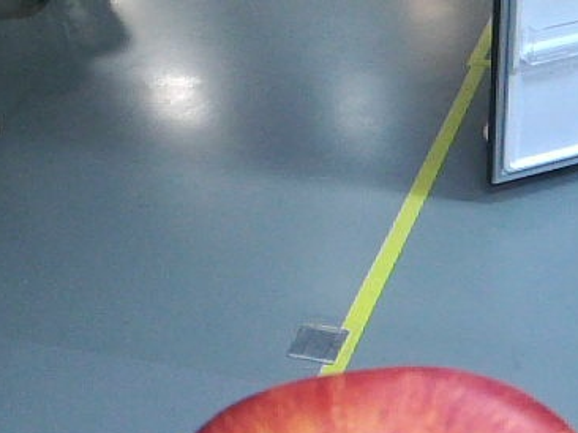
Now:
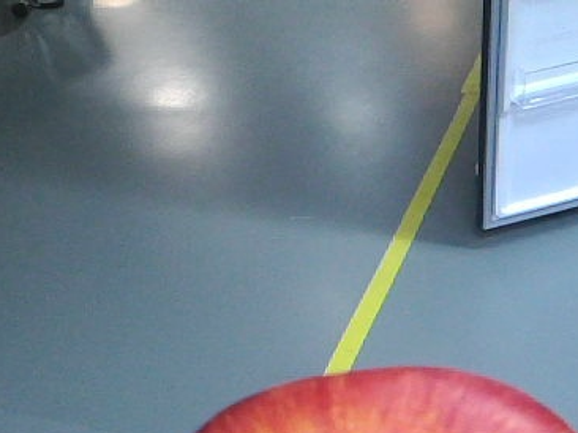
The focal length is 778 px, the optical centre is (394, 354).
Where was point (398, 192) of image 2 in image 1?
[411, 154]
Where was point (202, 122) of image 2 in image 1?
[219, 95]
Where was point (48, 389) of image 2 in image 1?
[92, 329]
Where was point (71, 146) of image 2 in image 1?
[98, 116]
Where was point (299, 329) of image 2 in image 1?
[323, 275]
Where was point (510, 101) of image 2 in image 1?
[520, 59]
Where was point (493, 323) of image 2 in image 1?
[504, 267]
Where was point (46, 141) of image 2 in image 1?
[73, 112]
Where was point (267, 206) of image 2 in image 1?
[287, 168]
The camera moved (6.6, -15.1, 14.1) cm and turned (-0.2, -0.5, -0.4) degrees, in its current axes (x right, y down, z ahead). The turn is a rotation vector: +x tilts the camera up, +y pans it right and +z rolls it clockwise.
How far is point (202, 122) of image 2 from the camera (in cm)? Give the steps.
Match in image 1: (219, 95)
Lens distortion: small
Without the rotation = (219, 95) rotated by (0.2, 0.5, 0.4) degrees = (228, 91)
Shift in y = 91 − 122 = -31 px
Pixels from centre = 91 − 354 = -263 px
Depth = (focal length × move down − pixels from centre × move ahead) / shift = (778 × (-15.1) − (-263) × 14.1) / (-31) = (-11747.8 − (-3708.3)) / (-31) = -8039.5 / (-31) = 259.3 cm
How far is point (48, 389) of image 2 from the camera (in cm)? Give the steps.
Match in image 1: (92, 329)
Lens distortion: small
Without the rotation = (92, 329) rotated by (0.2, 0.5, 0.4) degrees = (100, 324)
Shift in y = 324 − 389 = -65 px
Pixels from centre = 324 − 354 = -30 px
Depth = (focal length × move down − pixels from centre × move ahead) / shift = (778 × (-15.1) − (-30) × 14.1) / (-65) = (-11747.8 − (-423)) / (-65) = -11324.8 / (-65) = 174.2 cm
